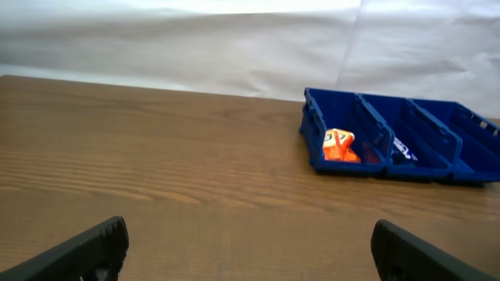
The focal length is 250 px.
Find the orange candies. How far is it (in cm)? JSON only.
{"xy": [338, 147], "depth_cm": 38.6}
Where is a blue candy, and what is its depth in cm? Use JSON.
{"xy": [403, 150], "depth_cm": 41.0}
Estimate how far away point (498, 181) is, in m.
0.382
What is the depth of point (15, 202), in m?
0.294
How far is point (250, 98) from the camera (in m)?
0.608
